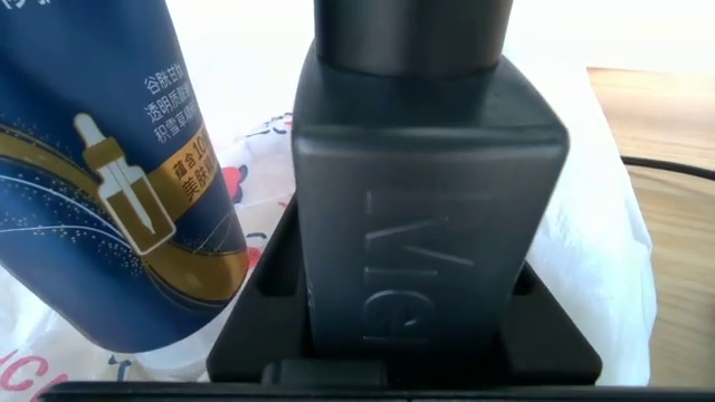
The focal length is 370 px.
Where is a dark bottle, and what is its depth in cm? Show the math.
Pixel: (430, 137)
Opposite edges: (296, 179), (556, 179)
Apparent size = 556 - 296 = 260 px
Actual size ≈ 3.6 cm
Distance from the camera = focal length · actual size / apparent size = 370 · 3.6 / 260 = 5.1 cm
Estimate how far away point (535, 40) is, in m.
0.332
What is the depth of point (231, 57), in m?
0.381
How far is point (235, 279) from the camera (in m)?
0.128
